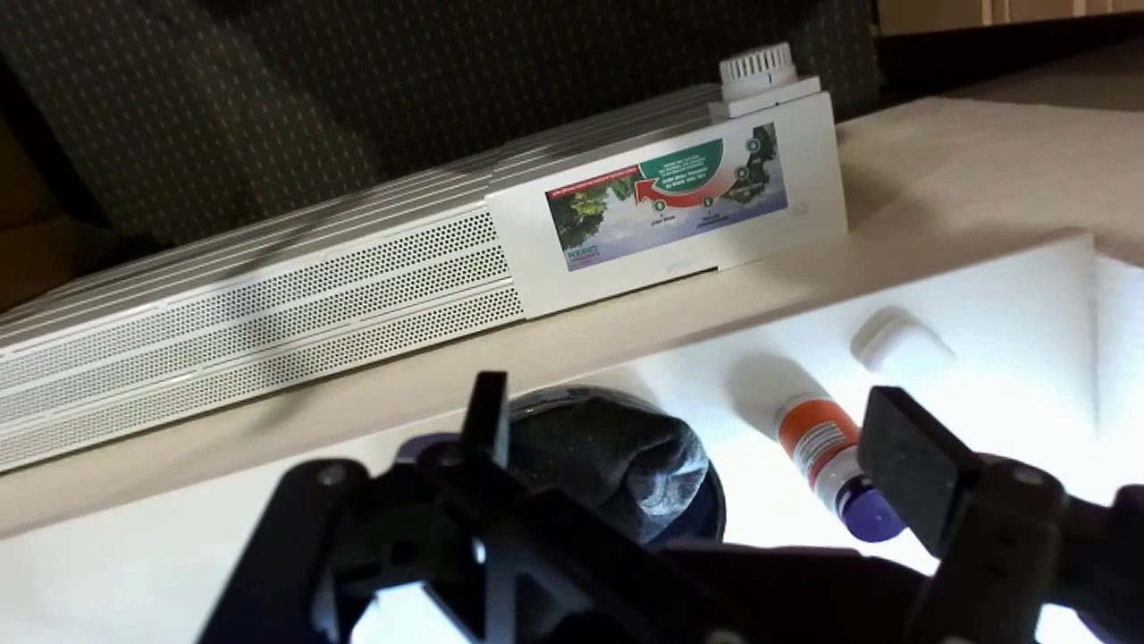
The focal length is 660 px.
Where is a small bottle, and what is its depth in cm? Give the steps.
Pixel: (816, 435)
Edges: (790, 400), (894, 536)
Apparent span = sqrt((894 - 790)^2 + (536 - 400)^2) = 171 px
Actual span ≈ 11.0 cm
Depth = focal length * actual span / apparent span = 660 * 11.0 / 171 = 42.5 cm
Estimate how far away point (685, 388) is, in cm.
44.4
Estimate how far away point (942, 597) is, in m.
0.077
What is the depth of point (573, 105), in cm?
112.9
